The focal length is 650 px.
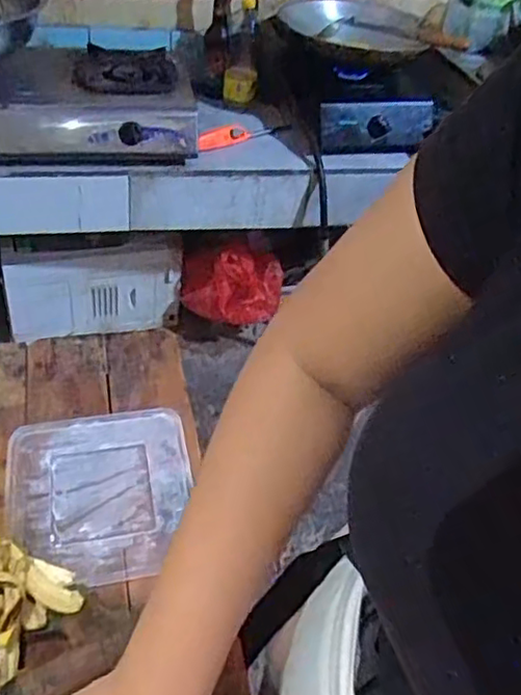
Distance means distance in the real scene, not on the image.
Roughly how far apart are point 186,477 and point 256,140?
105.1cm

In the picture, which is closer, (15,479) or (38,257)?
(15,479)

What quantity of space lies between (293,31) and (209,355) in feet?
2.897

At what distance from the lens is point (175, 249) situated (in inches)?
65.95

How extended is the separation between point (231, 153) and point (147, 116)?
21.6cm

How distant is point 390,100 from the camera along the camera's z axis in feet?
4.838

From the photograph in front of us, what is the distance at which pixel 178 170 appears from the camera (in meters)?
1.367

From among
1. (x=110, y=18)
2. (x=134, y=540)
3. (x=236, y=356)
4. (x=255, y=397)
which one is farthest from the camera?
(x=236, y=356)

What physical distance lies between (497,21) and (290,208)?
0.730 metres

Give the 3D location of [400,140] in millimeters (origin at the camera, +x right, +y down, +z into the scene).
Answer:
(322, -477, 1467)

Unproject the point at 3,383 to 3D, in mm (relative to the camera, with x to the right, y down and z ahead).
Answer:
(-279, 39, 697)

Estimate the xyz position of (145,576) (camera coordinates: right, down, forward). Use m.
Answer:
(-0.099, 0.193, 0.570)

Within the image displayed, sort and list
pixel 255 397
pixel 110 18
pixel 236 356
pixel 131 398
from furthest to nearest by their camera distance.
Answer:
pixel 236 356 > pixel 110 18 > pixel 131 398 > pixel 255 397

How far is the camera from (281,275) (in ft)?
5.630

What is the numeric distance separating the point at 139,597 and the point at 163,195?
3.242 ft

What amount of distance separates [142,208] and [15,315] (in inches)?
19.38

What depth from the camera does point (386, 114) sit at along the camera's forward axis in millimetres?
1467

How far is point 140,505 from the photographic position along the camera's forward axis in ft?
2.011

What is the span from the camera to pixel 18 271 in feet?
5.053

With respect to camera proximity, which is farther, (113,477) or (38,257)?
(38,257)

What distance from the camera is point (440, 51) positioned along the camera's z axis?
1518 millimetres

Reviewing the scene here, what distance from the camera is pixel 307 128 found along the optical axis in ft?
5.082
